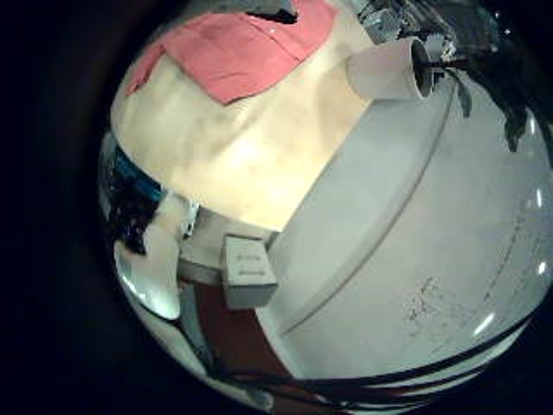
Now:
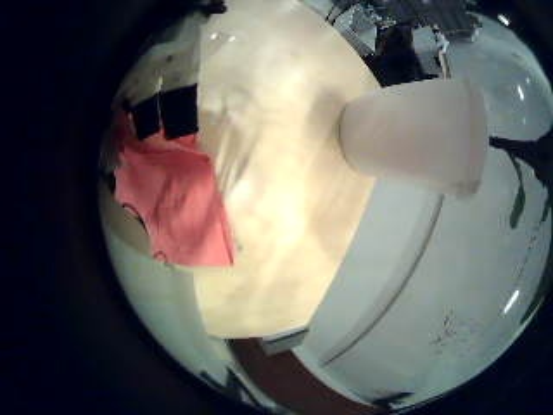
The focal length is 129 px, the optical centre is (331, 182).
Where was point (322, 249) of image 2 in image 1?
[319, 130]
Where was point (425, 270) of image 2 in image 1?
[405, 226]
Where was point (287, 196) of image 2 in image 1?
[311, 78]
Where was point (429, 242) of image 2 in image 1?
[411, 199]
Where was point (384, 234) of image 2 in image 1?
[371, 189]
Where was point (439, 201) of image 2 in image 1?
[426, 163]
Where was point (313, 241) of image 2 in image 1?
[316, 117]
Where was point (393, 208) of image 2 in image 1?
[383, 168]
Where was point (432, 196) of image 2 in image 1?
[419, 161]
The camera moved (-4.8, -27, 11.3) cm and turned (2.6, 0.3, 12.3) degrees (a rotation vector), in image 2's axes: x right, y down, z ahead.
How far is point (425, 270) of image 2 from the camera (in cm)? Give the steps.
Same point in image 1: (405, 226)
Lens distortion: too large to triangulate
Depth ≈ 46.5 cm
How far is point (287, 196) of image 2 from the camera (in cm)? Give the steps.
Same point in image 1: (311, 78)
Lens distortion: too large to triangulate
Depth ≈ 18.5 cm
